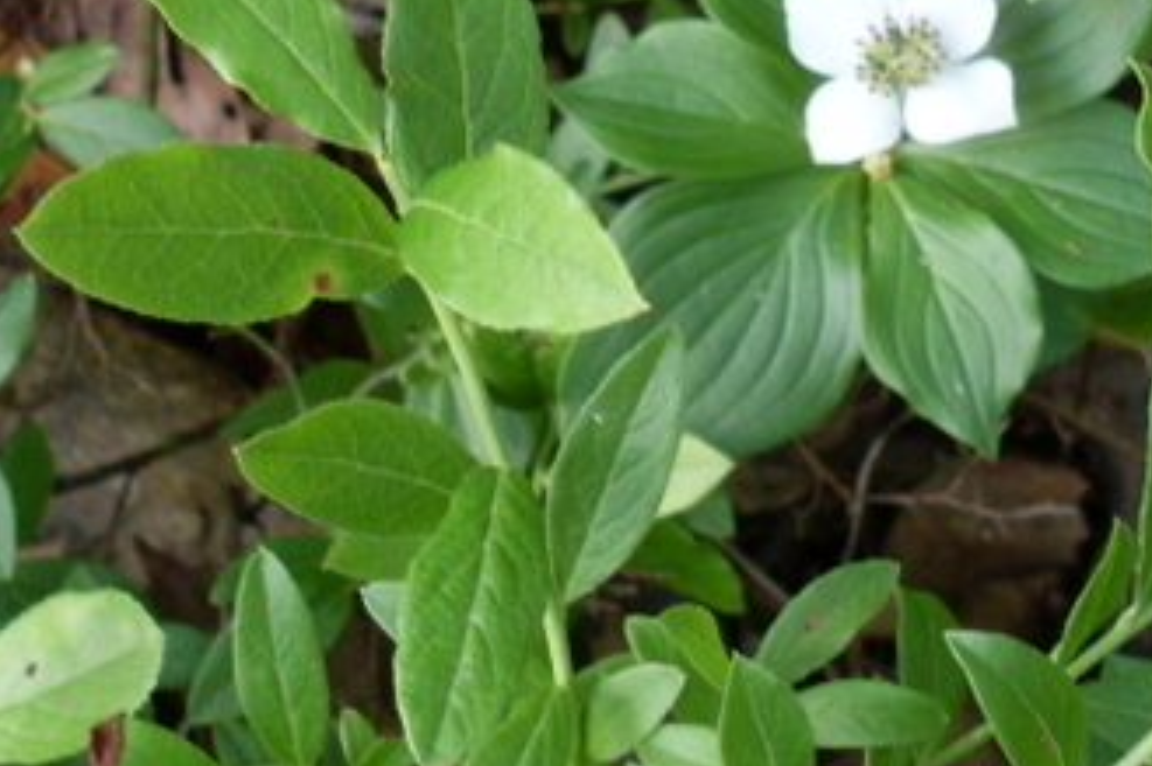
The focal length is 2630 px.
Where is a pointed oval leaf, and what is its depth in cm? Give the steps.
Location: (215, 232)
Opposite edges: (26, 229), (393, 236)
Size in pixels = sqrt((393 - 26)^2 + (236 - 229)^2) = 367 px
Actual size ≈ 3.7 cm
Distance from the camera = focal length * actual size / size in pixels = 2630 * 3.7 / 367 = 26.5 cm
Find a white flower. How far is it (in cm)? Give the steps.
Location: (894, 57)
Opposite edges: (782, 22), (1013, 96)
Size in pixels = sqrt((1013 - 782)^2 + (96 - 22)^2) = 243 px
Actual size ≈ 3.6 cm
Distance from the camera = focal length * actual size / size in pixels = 2630 * 3.6 / 243 = 39.0 cm
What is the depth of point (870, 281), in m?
0.39
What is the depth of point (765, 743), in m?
0.28
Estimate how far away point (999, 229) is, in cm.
39.4
